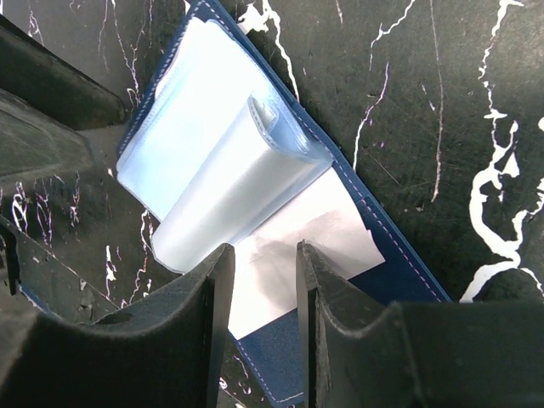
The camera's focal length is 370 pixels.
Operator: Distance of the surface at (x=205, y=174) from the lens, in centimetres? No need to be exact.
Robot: Close to 15 centimetres.
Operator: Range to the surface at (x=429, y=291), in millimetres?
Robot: It's 126 millimetres away.
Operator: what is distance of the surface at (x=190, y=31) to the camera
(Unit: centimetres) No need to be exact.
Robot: Around 16 centimetres.
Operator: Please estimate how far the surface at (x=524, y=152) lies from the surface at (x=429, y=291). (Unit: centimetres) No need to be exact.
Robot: 5 centimetres
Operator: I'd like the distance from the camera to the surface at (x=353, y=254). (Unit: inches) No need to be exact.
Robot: It's roughly 5 inches from the lens.
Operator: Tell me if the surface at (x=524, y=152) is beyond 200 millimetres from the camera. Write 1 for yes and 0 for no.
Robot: 0
